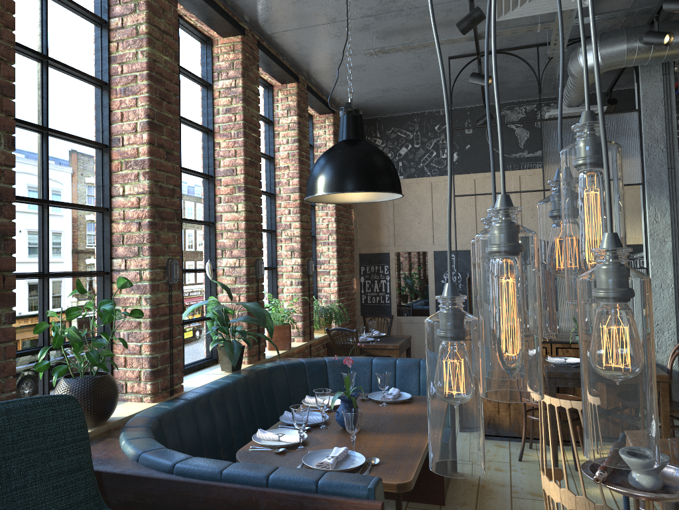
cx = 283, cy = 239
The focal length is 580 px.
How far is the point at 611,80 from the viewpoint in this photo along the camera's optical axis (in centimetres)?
599

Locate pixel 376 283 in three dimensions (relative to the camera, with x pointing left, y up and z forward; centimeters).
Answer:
(-113, -53, 711)

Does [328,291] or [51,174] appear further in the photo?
[328,291]

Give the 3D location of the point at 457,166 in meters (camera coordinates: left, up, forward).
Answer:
(-2.02, 0.86, 6.84)

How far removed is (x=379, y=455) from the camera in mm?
2584

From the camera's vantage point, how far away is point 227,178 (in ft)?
14.0

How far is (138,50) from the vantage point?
3.14m

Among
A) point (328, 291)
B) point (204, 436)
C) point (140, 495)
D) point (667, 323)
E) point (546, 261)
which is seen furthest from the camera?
point (328, 291)

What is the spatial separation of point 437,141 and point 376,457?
5.09m

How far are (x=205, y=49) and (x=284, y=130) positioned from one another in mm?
1302

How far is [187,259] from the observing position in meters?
3.98

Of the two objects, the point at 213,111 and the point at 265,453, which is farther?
the point at 213,111

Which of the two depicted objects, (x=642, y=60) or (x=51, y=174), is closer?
(x=51, y=174)

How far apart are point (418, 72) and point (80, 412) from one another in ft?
15.2

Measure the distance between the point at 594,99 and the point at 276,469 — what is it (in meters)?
5.99

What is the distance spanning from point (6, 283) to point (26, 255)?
507mm

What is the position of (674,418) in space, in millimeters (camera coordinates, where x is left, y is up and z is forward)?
(-2850, -1303, 4265)

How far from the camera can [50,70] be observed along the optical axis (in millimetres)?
2827

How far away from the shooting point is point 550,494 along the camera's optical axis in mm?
2219

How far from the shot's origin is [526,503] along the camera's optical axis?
3629mm

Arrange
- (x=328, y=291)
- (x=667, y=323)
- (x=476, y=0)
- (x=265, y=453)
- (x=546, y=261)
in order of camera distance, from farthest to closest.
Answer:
(x=328, y=291), (x=667, y=323), (x=476, y=0), (x=265, y=453), (x=546, y=261)

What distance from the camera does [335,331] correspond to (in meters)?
5.59

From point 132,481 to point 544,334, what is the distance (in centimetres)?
164
